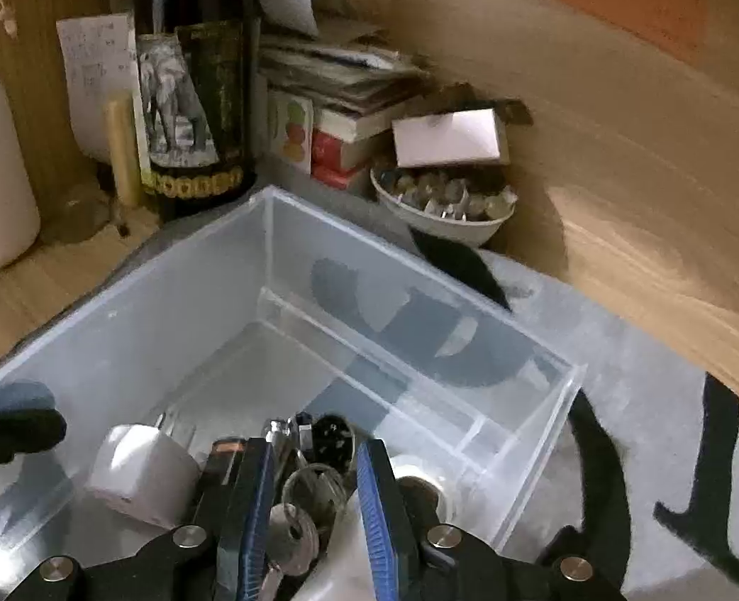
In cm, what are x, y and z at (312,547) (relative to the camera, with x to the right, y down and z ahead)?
(-1.7, 8.2, 12.9)

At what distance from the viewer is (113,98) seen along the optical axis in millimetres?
276

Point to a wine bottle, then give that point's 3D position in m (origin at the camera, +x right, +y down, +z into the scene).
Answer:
[190,83], at (-0.095, -0.125, 0.210)

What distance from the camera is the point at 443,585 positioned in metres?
0.07

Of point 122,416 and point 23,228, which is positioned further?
point 23,228

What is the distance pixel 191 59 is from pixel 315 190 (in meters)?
0.13

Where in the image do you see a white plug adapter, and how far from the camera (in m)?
(141, 465), 0.133 m

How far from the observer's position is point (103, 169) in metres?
0.36

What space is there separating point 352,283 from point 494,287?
12.6 centimetres

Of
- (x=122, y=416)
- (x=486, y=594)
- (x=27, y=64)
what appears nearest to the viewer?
(x=486, y=594)

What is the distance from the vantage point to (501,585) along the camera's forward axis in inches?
2.49

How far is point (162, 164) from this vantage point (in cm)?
24.5

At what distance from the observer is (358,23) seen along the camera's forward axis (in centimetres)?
31.4

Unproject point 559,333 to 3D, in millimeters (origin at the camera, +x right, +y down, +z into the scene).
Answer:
(128, 19, 274)

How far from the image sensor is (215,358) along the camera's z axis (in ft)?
0.71

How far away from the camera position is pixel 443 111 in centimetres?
27.1

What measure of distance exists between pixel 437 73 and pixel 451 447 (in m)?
0.28

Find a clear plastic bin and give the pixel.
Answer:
(210, 295)

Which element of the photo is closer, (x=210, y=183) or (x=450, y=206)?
(x=210, y=183)

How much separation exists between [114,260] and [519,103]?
12.46 inches
